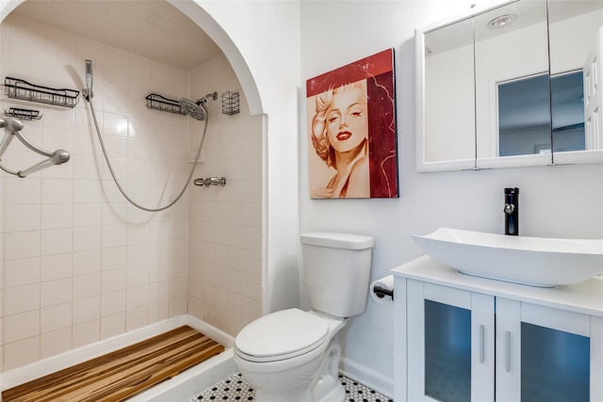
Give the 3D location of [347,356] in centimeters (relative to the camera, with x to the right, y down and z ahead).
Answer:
(27, 90, 165)

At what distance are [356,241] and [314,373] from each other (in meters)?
0.61

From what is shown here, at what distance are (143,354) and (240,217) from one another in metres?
1.11

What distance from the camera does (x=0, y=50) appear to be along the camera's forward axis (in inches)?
59.7

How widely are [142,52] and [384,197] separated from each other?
1987mm

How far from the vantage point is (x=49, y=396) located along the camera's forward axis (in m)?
1.48

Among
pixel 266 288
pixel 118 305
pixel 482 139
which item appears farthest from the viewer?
pixel 118 305

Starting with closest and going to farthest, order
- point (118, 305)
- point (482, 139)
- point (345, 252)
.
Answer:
point (482, 139) < point (345, 252) < point (118, 305)

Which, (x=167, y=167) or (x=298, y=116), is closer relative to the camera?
(x=298, y=116)

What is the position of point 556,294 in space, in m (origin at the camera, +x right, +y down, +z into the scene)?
(0.67, 0.24, 0.74)

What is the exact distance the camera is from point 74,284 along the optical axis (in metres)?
1.81

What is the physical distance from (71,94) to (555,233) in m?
2.62

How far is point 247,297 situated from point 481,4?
75.5 inches

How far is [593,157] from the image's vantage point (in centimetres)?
95

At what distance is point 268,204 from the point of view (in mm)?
1673

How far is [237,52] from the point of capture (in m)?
1.51

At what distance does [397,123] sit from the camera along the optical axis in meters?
1.42

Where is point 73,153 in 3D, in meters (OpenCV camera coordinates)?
(-1.45, -0.30, 1.80)

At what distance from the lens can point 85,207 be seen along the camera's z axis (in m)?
1.85

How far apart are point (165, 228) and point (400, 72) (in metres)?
1.97

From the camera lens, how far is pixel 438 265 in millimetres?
1019

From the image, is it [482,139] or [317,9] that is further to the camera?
[317,9]
